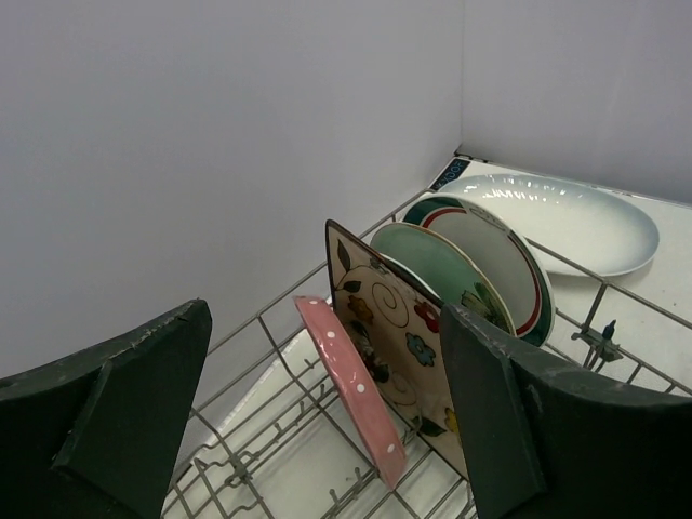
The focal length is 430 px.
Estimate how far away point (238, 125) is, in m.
0.413
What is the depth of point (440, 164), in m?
0.811
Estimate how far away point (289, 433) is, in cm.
50.3
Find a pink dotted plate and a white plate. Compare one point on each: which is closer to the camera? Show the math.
Pink dotted plate: at (359, 394), depth ~ 31.4 cm
White plate: at (607, 235), depth ~ 61.7 cm
Depths: 31.4 < 61.7
Closer to the camera: pink dotted plate
